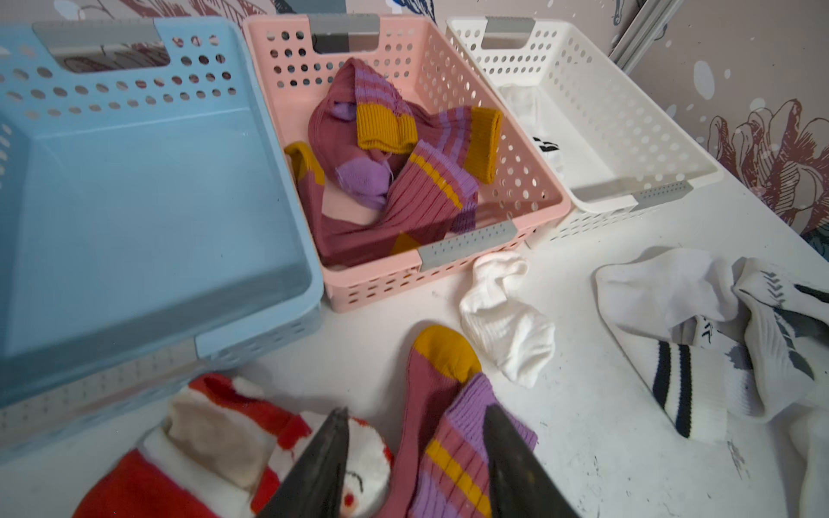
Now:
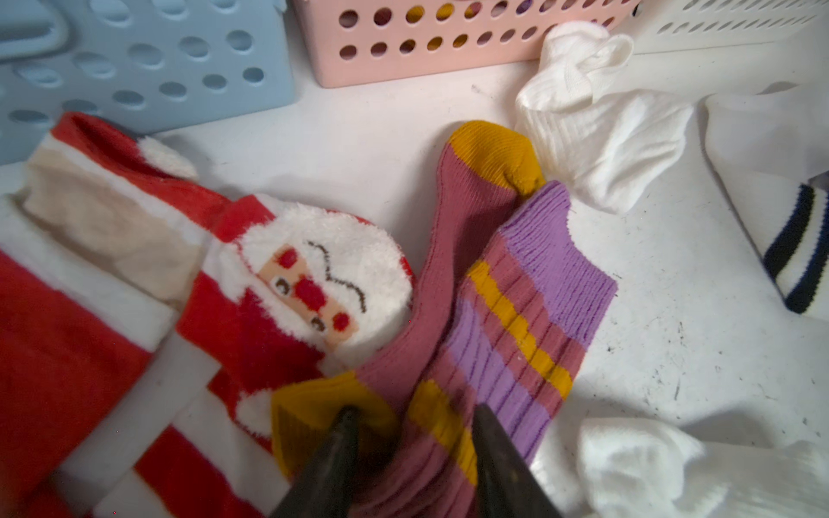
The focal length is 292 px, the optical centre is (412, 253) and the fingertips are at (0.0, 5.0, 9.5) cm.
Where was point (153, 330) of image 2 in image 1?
[237, 510]
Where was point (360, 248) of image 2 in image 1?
[359, 447]
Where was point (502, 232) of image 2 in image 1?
[447, 414]
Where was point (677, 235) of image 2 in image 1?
[586, 383]
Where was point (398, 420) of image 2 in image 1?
out of view
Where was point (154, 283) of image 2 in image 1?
[239, 477]
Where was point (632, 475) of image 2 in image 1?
out of view
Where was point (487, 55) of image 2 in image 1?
[439, 275]
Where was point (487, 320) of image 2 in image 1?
[442, 480]
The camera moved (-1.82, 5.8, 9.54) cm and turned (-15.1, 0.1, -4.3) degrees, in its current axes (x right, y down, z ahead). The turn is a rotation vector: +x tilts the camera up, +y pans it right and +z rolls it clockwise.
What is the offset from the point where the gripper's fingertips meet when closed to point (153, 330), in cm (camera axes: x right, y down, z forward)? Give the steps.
In image 1: (237, 510)
Lens distortion: small
With the camera's turn undone = (237, 510) rotated by (15.1, -0.1, 4.3) degrees = (251, 386)
Parallax in x = 251 − 153 = 98 px
Pixels from centre = 251 − 412 = -161 px
Depth = (focal length × move right − pixels from centre × move ahead) ÷ parallax = (292 × (-1.82) − (-161) × 9.54) ÷ 98 = (-531.44 − (-1535.94)) ÷ 98 = 1004.5 ÷ 98 = 10.2 cm
Right of the camera = (x − centre x) × depth ÷ focal length = (153 − 412) × 10.2 ÷ 292 = -9.0 cm
Down from the camera = (y − centre y) × depth ÷ focal length = (330 − 253) × 10.2 ÷ 292 = 2.7 cm
Offset = (right, down, depth) − fingertips = (-9.0, 2.7, 10.2) − (0.0, 5.0, 9.5) = (-9.0, -2.3, 0.7) cm
Would closing now pinch that exact spot? no
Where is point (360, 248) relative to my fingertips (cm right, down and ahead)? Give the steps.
In image 1: (359, 447)
Lens distortion: small, but non-square pixels can throw off triangulation
Depth by eye ≈ 9.9 cm
Right of the camera = (x − centre x) × depth ÷ focal length = (360 − 412) × 9.9 ÷ 292 = -1.8 cm
Down from the camera = (y − centre y) × depth ÷ focal length = (248 − 253) × 9.9 ÷ 292 = -0.2 cm
Offset = (right, down, depth) − fingertips = (-1.8, -0.2, 9.9) − (0.0, 5.0, 9.5) = (-1.8, -5.2, 0.4) cm
Would closing now pinch that exact spot? no
